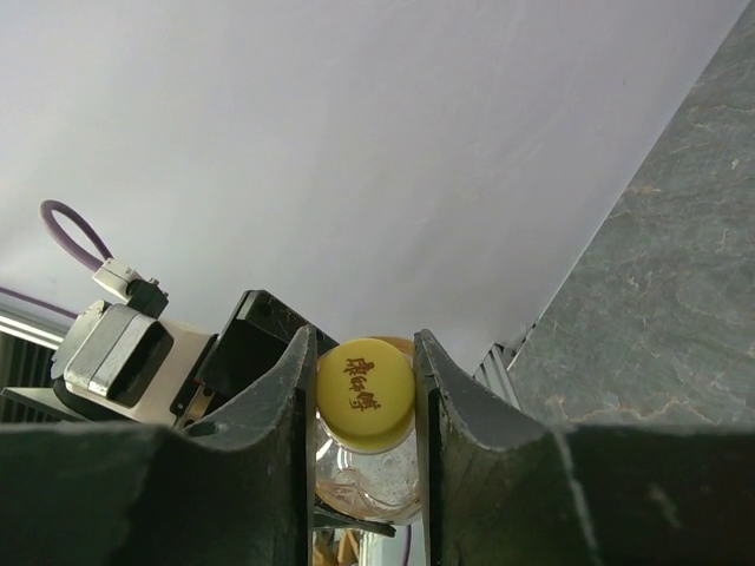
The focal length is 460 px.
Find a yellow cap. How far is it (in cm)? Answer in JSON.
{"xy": [366, 377], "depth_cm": 12.6}
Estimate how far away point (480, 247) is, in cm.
72.3
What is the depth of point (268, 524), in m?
0.07
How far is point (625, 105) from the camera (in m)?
0.63
